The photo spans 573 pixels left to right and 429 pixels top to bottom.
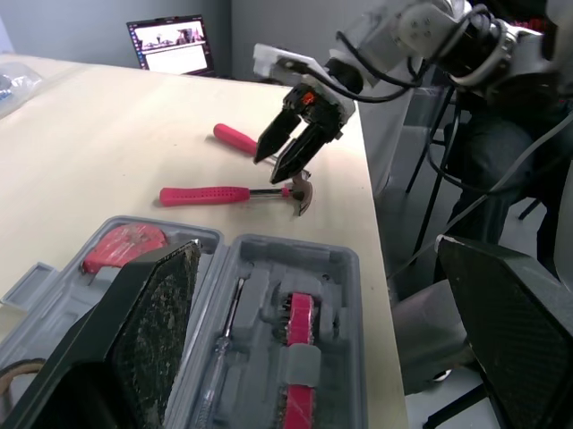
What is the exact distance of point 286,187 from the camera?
431 millimetres

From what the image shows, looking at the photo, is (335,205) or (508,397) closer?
(508,397)

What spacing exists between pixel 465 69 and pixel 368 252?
0.636 ft

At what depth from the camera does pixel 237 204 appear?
0.405m

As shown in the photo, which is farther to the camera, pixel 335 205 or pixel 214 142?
pixel 214 142

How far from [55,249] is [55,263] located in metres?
0.019

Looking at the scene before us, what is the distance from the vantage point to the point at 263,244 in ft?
1.087

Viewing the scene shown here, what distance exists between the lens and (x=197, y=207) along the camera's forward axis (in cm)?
39.4

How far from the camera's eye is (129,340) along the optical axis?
0.060 meters

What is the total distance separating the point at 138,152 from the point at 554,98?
47.0 centimetres

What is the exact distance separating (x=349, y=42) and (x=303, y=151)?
0.109m

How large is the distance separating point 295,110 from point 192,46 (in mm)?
1013

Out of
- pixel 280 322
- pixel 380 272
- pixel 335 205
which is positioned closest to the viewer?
pixel 280 322

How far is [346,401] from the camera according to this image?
22.9cm

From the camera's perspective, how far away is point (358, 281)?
0.307 m

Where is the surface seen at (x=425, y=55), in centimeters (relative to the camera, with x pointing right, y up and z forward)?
(12.5, 14.4, 31.7)

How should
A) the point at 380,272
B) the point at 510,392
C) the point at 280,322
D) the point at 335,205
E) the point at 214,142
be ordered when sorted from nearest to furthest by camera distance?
the point at 510,392, the point at 280,322, the point at 380,272, the point at 335,205, the point at 214,142

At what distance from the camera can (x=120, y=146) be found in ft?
1.623

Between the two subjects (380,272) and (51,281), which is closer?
(51,281)

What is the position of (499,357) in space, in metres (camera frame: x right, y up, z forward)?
(0.045, -0.031, 0.075)

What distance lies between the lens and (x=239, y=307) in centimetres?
27.8

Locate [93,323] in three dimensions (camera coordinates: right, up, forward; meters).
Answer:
(-0.033, -0.019, 0.060)
